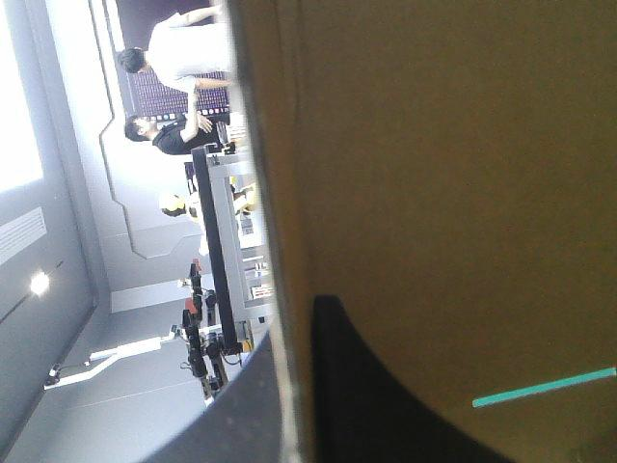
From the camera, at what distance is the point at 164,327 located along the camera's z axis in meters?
4.375

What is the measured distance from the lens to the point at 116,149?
175.64 inches

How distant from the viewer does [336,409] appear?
7.1 cm

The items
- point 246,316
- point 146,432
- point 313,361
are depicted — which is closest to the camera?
point 313,361

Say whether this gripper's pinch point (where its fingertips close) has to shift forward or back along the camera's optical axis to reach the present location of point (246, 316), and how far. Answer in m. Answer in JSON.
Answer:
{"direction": "forward", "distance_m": 1.723}

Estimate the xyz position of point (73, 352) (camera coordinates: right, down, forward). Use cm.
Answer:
(-197.4, 124.0, 411.8)

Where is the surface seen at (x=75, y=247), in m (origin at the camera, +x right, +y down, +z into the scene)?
(-2.108, 0.365, 4.425)

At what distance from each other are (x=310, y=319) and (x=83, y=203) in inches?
191.21

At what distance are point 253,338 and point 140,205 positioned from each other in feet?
10.184

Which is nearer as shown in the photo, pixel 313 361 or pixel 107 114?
pixel 313 361

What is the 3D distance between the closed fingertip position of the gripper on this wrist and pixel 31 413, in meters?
4.139

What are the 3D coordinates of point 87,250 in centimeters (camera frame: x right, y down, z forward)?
(-207.2, 40.6, 457.7)

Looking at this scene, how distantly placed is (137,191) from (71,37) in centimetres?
144.9

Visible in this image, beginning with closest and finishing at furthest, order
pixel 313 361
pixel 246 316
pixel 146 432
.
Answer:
pixel 313 361
pixel 246 316
pixel 146 432

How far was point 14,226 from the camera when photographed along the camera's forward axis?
11.928 feet

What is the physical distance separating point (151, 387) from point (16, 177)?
191.3 centimetres

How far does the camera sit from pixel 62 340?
13.249 ft

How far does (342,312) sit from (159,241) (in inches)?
190.85

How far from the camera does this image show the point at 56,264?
13.416 ft

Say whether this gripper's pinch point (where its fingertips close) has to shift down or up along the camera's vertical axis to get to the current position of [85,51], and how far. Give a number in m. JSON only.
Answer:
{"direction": "up", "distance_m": 1.405}

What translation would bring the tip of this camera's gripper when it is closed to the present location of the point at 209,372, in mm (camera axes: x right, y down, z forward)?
(-388, 641, 1830)

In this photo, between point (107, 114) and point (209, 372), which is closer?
point (209, 372)

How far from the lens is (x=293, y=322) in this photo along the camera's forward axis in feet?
0.327

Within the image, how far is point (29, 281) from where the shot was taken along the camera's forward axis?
370.4 centimetres

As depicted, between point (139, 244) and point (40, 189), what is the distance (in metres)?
1.040

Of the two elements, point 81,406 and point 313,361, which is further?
point 81,406

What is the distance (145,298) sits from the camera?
4.744m
